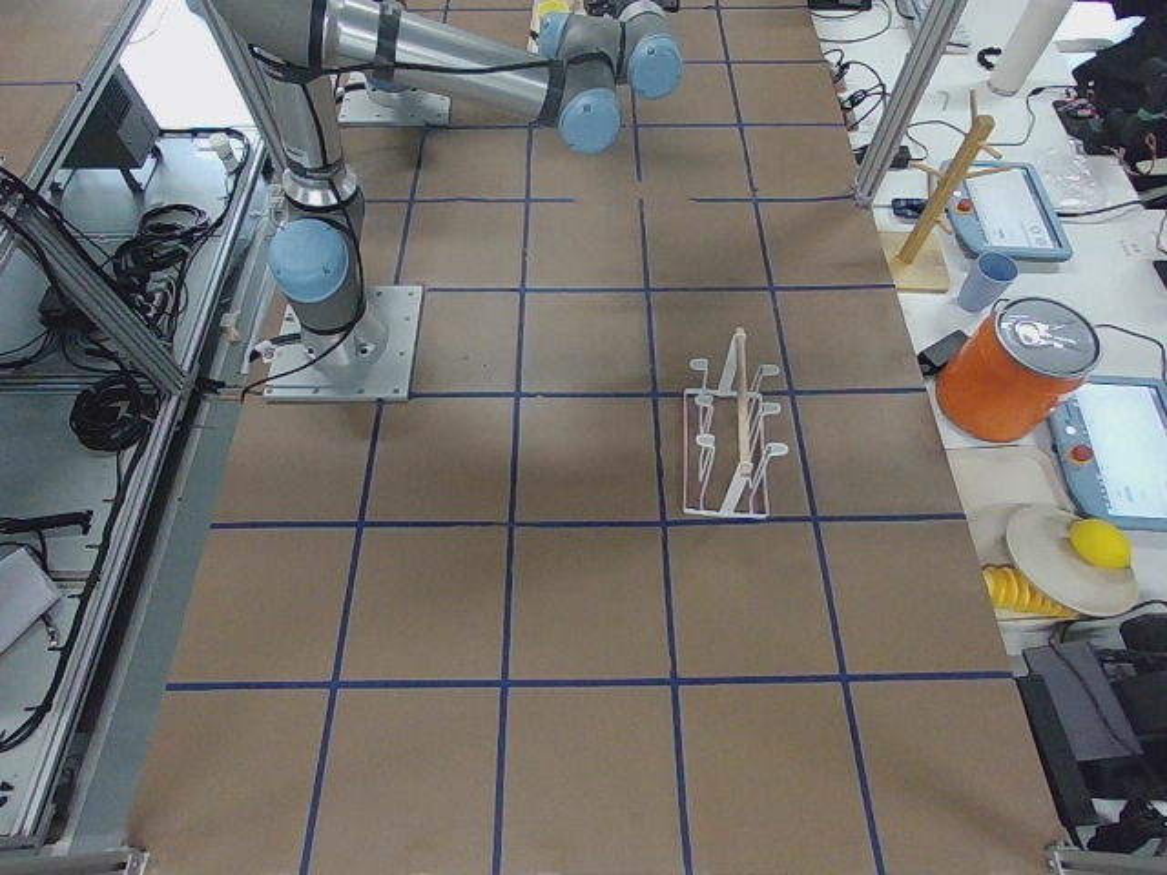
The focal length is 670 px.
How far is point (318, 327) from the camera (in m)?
1.11
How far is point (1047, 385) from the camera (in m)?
1.06
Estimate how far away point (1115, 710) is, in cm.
90.1
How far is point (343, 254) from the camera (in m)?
1.04
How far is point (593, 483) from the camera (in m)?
1.10
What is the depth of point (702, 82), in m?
1.61
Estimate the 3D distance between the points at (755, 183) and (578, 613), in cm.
99.0
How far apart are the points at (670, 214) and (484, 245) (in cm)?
39.1
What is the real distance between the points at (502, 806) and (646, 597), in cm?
33.7
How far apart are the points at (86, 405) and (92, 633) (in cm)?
66.6
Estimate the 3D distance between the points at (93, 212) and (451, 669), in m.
2.31
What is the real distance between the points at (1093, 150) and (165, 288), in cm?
258.9
